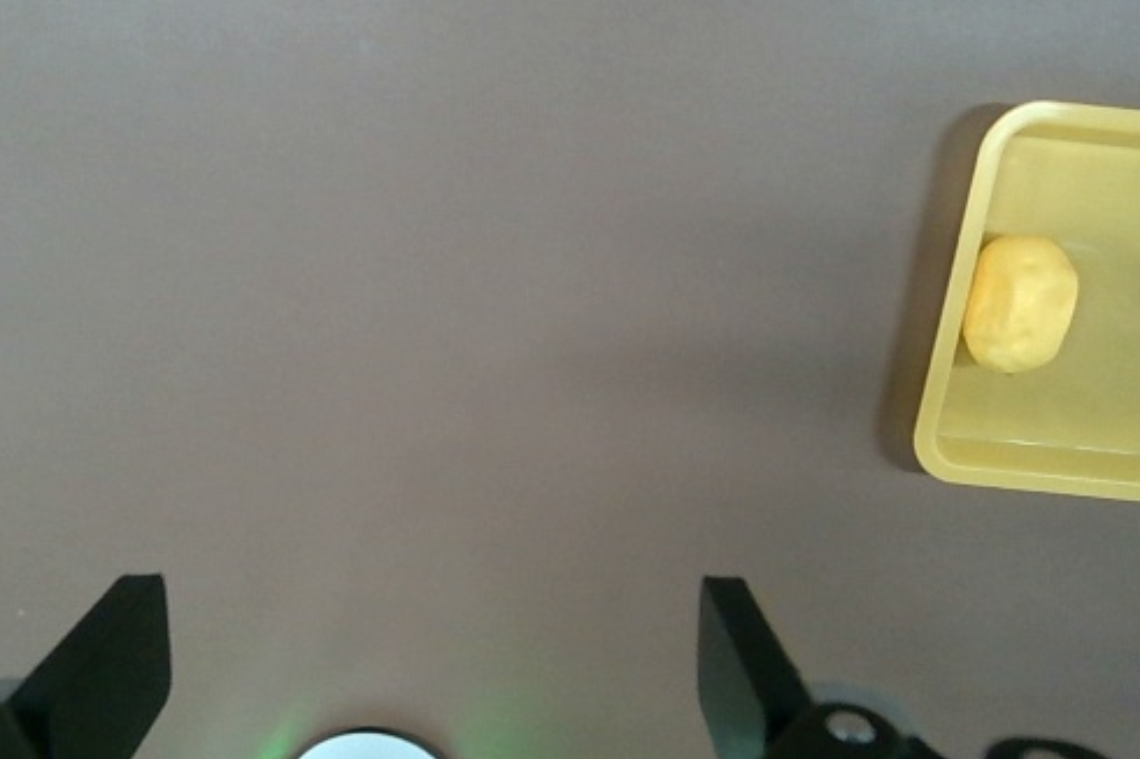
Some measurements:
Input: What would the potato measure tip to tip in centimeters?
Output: 8.8 cm
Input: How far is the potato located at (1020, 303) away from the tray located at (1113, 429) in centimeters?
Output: 14.9 cm
